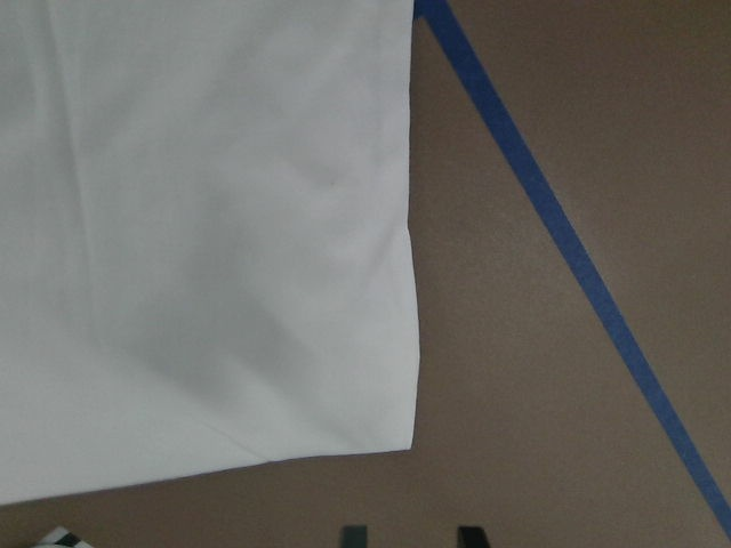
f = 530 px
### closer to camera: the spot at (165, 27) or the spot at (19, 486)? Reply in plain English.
In the depth comparison of the spot at (165, 27) and the spot at (19, 486), the closer one is the spot at (165, 27).

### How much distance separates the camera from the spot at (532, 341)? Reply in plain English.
The z-distance from the camera to the spot at (532, 341) is 25.0 centimetres.

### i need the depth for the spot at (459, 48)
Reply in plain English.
The distance between the lens and the spot at (459, 48) is 20.2 centimetres.

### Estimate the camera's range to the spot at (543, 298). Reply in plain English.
The spot at (543, 298) has a depth from the camera of 24.3 centimetres.

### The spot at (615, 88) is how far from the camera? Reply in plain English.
The spot at (615, 88) has a depth from the camera of 21.6 centimetres.

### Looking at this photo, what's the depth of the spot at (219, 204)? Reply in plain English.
The estimated depth of the spot at (219, 204) from the camera is 20.2 centimetres.

